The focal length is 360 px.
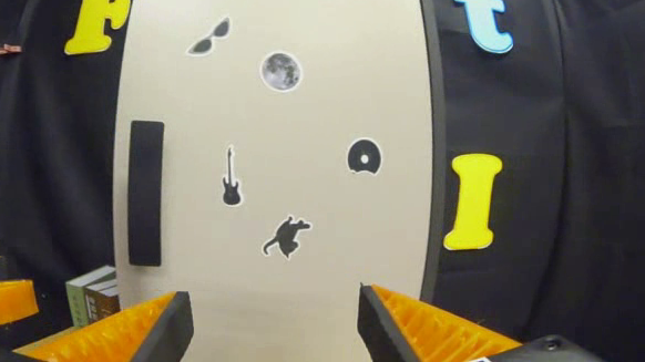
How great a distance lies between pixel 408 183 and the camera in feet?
1.287

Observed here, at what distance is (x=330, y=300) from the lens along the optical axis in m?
0.378

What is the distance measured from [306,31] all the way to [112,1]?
0.839 metres

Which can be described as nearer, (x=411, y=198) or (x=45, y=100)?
(x=411, y=198)

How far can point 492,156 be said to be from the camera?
2.915 ft

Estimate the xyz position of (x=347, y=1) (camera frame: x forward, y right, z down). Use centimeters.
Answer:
(36.8, 3.6, -23.5)

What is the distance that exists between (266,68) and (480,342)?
1.097ft

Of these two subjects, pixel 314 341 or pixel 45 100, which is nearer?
pixel 314 341

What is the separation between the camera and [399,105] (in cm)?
38.6

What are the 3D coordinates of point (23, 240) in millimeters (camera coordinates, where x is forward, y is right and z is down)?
(795, -887, 254)

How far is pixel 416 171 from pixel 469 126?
1.887 ft

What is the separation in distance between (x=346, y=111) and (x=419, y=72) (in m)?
0.108

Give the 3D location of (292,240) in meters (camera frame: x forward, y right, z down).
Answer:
(0.365, -0.030, 0.071)

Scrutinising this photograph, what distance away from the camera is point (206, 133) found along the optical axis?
1.093ft

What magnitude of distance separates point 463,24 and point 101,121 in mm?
1054

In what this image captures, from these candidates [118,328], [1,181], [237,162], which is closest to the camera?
[118,328]

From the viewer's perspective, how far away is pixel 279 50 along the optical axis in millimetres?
351

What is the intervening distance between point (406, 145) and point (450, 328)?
30.1cm

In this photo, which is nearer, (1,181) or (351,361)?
(351,361)

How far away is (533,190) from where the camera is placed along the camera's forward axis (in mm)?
904

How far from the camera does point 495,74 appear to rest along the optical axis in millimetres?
867

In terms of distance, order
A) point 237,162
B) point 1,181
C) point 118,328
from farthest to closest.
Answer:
point 1,181 → point 237,162 → point 118,328

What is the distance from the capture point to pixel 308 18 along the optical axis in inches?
14.06
